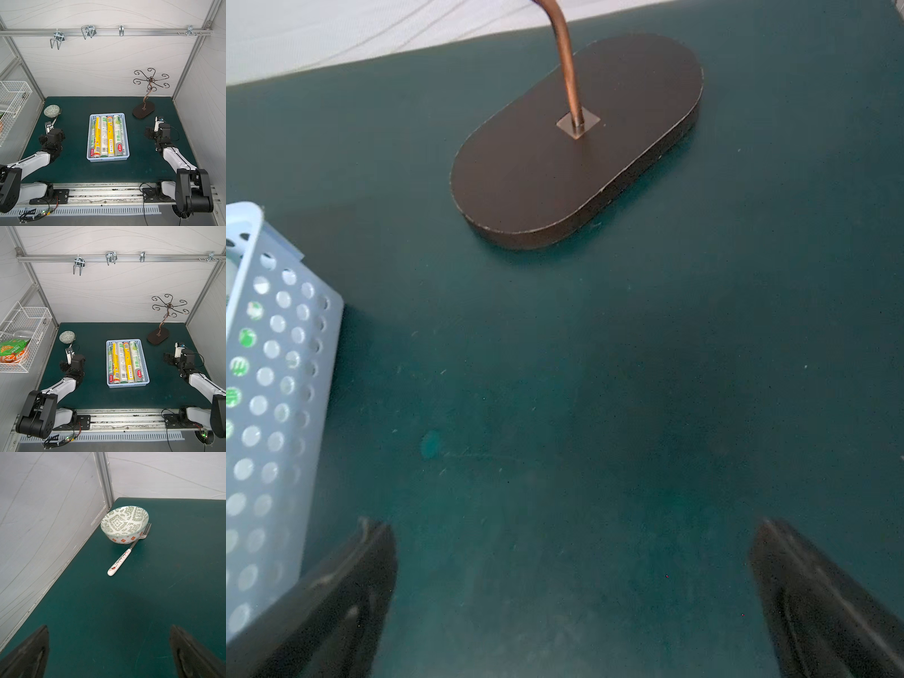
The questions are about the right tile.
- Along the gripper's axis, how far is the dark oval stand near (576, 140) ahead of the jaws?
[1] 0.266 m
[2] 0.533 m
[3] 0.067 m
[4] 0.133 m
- [1]
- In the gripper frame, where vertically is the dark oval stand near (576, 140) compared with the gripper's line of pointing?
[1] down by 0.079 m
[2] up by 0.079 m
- [2]
